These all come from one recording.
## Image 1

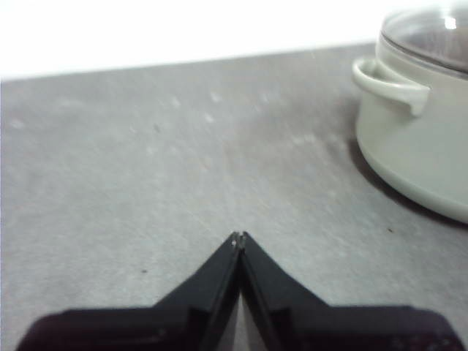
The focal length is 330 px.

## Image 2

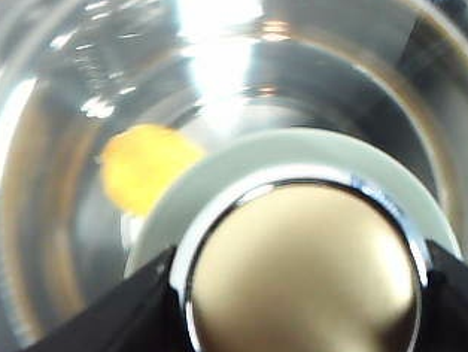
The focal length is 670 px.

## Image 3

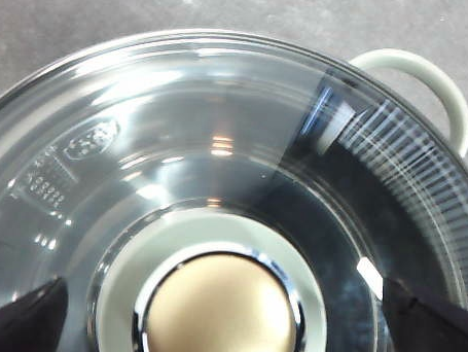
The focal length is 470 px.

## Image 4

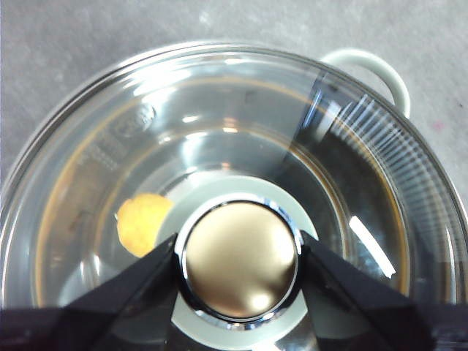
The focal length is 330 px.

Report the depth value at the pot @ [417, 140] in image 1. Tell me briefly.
Somewhere near 27.5 centimetres.
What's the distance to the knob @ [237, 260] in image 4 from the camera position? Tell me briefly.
It's about 10.5 centimetres away.
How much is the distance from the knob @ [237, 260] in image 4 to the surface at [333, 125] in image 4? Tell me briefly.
Straight line: 11.9 centimetres.
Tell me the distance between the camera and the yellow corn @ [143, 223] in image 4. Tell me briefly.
Maybe 23.0 centimetres.
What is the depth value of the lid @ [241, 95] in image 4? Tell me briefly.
19.4 centimetres.
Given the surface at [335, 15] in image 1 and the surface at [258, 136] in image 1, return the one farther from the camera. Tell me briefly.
The farther one is the surface at [335, 15] in image 1.
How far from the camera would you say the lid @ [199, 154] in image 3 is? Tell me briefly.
The depth is 22.0 centimetres.
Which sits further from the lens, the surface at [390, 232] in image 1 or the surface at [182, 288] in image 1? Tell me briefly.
The surface at [390, 232] in image 1 lies farther out.
